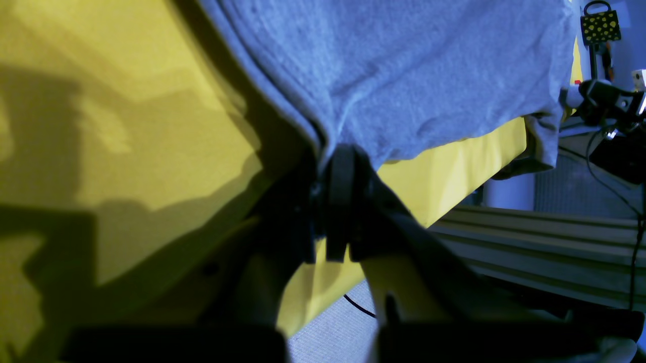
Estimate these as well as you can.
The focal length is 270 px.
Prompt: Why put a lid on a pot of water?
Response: To make it boil faster

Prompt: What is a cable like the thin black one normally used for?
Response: It carries electrical power or signals to a device.

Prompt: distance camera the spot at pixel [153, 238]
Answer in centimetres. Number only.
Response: 8.7

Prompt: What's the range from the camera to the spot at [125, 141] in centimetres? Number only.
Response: 8.0

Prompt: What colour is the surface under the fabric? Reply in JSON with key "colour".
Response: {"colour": "yellow"}

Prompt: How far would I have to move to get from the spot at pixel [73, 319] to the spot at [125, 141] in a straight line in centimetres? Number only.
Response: 5.2

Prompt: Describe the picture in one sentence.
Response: A black gripper is over a blue-grey piece of fabric lying on a yellow surface, with a grey floor and black equipment beyond the edge.

